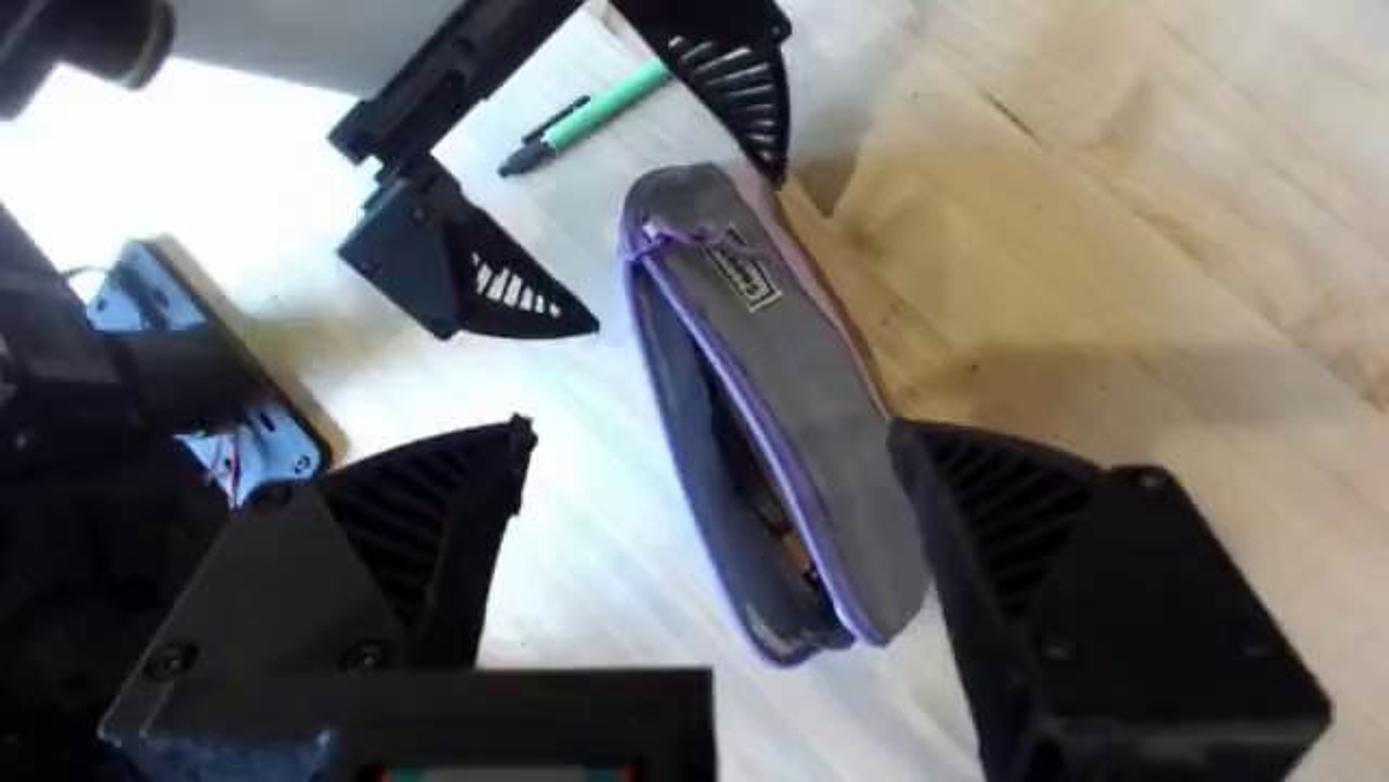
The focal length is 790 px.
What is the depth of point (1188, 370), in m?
0.335
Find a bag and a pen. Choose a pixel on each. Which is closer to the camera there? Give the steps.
Bag: at (760, 413), depth ≈ 30.0 cm
Pen: at (587, 120), depth ≈ 41.1 cm
Comparison: 30.0 < 41.1
Closer: bag
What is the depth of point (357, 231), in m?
0.292
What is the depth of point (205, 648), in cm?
11.3
